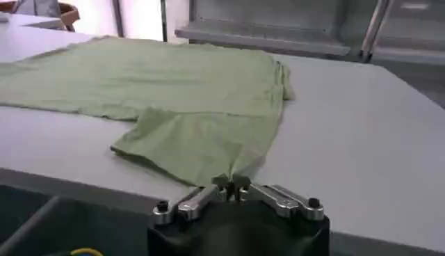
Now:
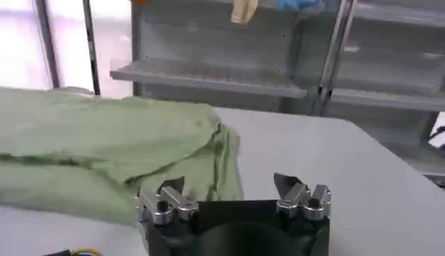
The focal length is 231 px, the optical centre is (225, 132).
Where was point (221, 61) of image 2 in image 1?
[269, 21]
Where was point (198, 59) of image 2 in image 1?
[247, 19]
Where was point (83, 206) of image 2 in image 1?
[205, 92]
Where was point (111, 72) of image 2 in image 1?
[176, 30]
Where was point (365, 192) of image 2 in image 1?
[375, 101]
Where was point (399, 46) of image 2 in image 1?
out of view
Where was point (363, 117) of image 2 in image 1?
[409, 77]
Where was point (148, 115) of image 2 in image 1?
[222, 56]
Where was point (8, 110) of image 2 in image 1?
[134, 51]
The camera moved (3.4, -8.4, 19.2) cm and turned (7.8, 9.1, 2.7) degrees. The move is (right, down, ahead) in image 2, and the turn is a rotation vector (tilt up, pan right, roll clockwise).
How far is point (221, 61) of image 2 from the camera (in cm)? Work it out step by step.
In image 1: (269, 21)
Lens distortion: small
With the camera's turn undone = (269, 21) rotated by (-7.8, -9.1, -2.7) degrees = (226, 58)
Parallax in x = 226 - 221 = 5 px, too small to triangulate
Depth ≈ 136.1 cm
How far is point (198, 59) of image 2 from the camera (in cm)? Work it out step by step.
In image 1: (247, 19)
Lens distortion: small
With the camera's turn undone = (247, 19) rotated by (-7.8, -9.1, -2.7) degrees = (206, 56)
Parallax in x = 206 - 198 = 8 px, too small to triangulate
Depth ≈ 136.1 cm
